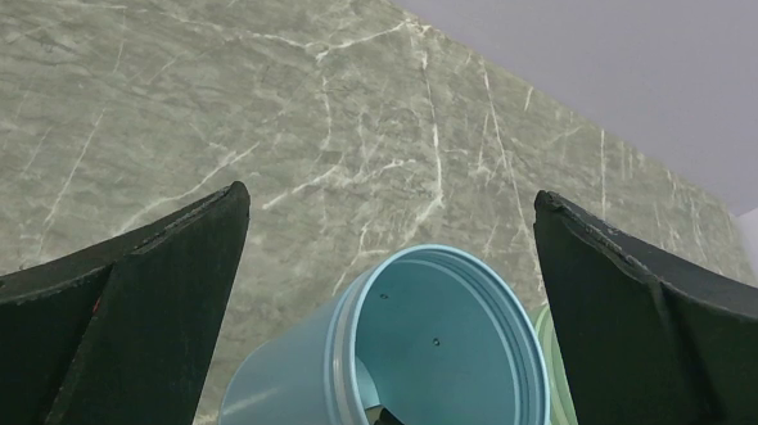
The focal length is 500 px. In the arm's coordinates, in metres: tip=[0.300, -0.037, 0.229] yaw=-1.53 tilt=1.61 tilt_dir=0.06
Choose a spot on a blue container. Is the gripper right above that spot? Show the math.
Blue container: pixel (429, 340)
Going straight down, the gripper lands at: (182, 379)
Error right in the picture ≈ 0.109 m
Error up in the picture ≈ 0.020 m
Picture right, in the arm's axes = (cos(yaw), sin(yaw)) = (cos(-1.53), sin(-1.53)) = (0.041, -0.999)
Picture up, in the arm's axes = (-sin(yaw), cos(yaw)) = (0.999, 0.041)
Move = error right × picture right + error up × picture up = 0.109 × (0.041, -0.999) + 0.020 × (0.999, 0.041) = (0.024, -0.108) m
Goal = tip + move = (0.300, -0.037) + (0.024, -0.108) = (0.324, -0.145) m
Distance to move = √(0.024² + (-0.108)²) = 0.111 m
Lined up (within 0.02 m)? 0.111 ≥ 0.02, so no
